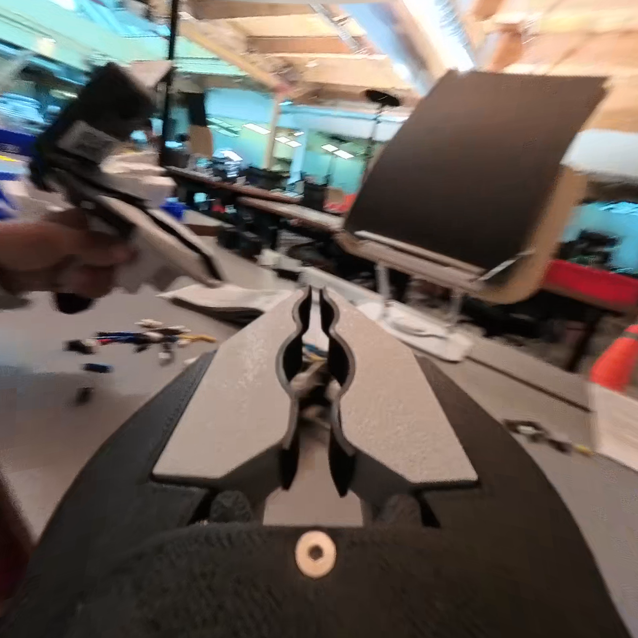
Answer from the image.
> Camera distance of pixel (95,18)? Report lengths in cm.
The depth is 487.5 cm.
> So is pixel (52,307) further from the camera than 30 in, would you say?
no
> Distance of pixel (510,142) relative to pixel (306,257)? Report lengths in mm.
Best guess: 2772 mm.
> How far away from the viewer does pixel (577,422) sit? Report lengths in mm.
That's 467 mm.
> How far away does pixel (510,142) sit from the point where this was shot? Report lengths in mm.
The camera is 550 mm from pixel (510,142).
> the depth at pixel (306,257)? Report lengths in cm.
The depth is 327.2 cm.
